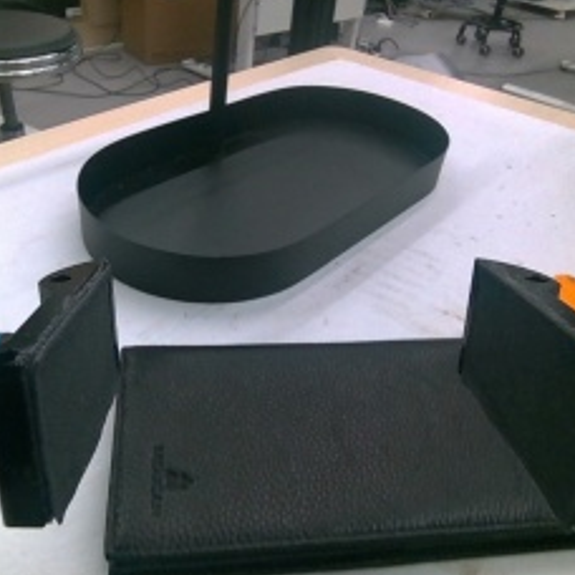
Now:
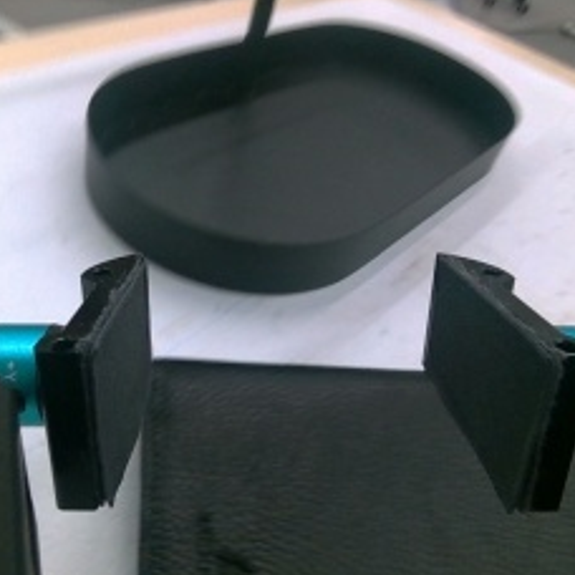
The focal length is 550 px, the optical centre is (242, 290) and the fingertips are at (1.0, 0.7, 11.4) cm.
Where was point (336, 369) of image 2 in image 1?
[287, 345]
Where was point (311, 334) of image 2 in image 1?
[264, 328]
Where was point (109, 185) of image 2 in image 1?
[99, 234]
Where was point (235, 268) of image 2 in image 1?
[197, 281]
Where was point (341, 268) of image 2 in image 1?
[288, 276]
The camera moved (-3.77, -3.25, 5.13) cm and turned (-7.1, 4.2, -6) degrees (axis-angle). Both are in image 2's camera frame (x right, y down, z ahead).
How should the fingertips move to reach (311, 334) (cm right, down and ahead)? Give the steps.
In image 1: (264, 328)
Lens distortion: small
With the camera's turn undone = (264, 328) rotated by (7.1, -4.2, 6) degrees = (223, 260)
Shift in x = 223 - 311 = -88 px
Pixels from centre = 223 - 242 = -19 px
Depth = (focal length × move right - pixels from centre × move ahead) / shift = (550 × (-3.77) - (-19) × 5.13) / (-88) = (-2073.5 - (-97.47)) / (-88) = -1976.03 / (-88) = 22.5 cm
Right of the camera = (x - centre x) × depth / focal length = (311 - 242) × 22.5 / 550 = 2.8 cm
Down from the camera = (y - centre y) × depth / focal length = (334 - 290) × 22.5 / 550 = 1.8 cm
From the fingertips = (right, down, depth) - fingertips = (2.8, 1.8, 22.5) - (1.0, 0.7, 11.4) = (1.8, 1.1, 11.1) cm
Would the fingertips close on that exact spot? no
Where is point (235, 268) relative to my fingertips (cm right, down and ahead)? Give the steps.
In image 1: (197, 281)
Lens distortion: small
With the camera's turn undone = (197, 281) rotated by (7.1, -4.2, 6) degrees = (160, 205)
Shift in x = 160 - 235 = -75 px
Pixels from centre = 160 - 242 = -82 px
Depth = (focal length × move right - pixels from centre × move ahead) / shift = (550 × (-3.77) - (-82) × 5.13) / (-75) = (-2073.5 - (-420.66)) / (-75) = -1652.84 / (-75) = 22.0 cm
Right of the camera = (x - centre x) × depth / focal length = (235 - 242) × 22.0 / 550 = -0.3 cm
Down from the camera = (y - centre y) × depth / focal length = (268 - 290) × 22.0 / 550 = -0.9 cm
From the fingertips = (right, down, depth) - fingertips = (-0.3, -0.9, 22.0) - (1.0, 0.7, 11.4) = (-1.3, -1.6, 10.6) cm
Would the fingertips close on that exact spot? no
